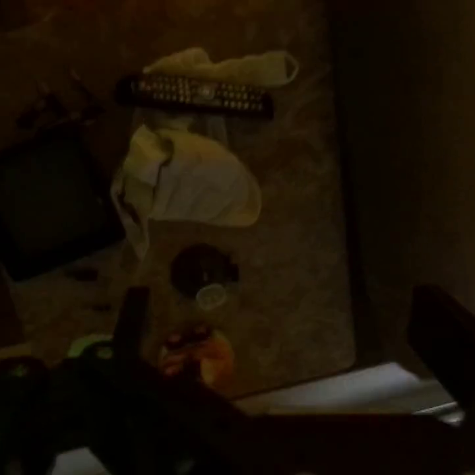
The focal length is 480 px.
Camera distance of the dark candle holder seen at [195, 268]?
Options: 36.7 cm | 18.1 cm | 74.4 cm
74.4 cm
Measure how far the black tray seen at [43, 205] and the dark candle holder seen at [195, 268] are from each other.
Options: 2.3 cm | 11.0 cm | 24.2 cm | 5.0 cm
24.2 cm
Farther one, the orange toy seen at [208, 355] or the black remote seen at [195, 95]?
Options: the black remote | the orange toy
the orange toy
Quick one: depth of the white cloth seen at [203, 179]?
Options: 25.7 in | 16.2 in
25.7 in
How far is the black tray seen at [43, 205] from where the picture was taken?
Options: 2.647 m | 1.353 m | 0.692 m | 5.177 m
0.692 m
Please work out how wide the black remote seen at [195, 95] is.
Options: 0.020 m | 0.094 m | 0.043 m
0.043 m
